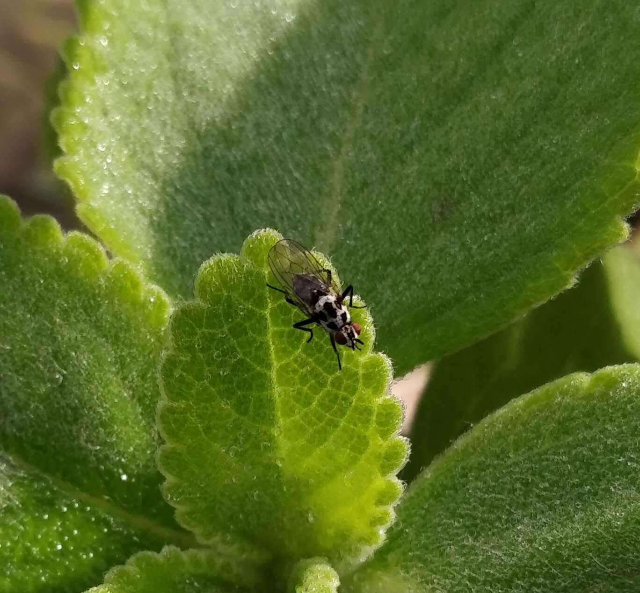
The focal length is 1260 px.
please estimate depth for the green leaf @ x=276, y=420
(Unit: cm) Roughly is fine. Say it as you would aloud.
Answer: six centimetres
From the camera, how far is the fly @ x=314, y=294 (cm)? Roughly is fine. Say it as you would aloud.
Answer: seven centimetres
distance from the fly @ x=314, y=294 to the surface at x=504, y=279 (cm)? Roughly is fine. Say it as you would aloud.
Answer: one centimetre
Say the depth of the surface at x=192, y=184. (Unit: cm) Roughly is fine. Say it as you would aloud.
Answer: seven centimetres
